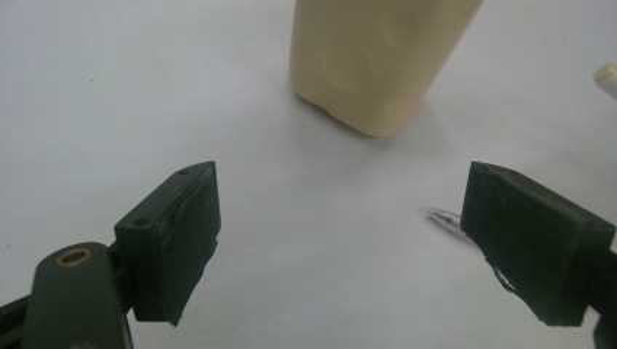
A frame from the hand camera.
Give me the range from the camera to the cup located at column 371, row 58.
15.0 cm

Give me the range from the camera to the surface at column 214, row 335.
13.3 cm

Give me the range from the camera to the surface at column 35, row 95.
18.5 cm

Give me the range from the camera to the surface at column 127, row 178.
16.5 cm

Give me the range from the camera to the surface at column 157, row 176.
16.8 cm

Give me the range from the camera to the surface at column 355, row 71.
16.1 cm

